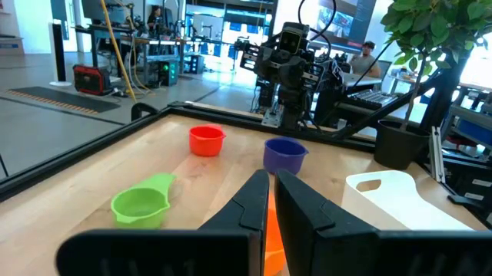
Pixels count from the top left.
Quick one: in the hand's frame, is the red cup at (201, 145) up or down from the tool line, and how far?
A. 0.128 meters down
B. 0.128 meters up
A. 0.128 meters down
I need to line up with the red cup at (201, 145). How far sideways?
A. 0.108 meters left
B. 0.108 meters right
A. 0.108 meters left
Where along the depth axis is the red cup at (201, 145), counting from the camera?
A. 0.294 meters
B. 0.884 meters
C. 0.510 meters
C. 0.510 meters
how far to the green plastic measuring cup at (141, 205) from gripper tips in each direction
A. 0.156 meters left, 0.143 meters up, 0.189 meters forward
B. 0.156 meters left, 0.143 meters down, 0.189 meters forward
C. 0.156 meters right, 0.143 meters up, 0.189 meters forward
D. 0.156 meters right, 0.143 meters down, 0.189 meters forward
B. 0.156 meters left, 0.143 meters down, 0.189 meters forward
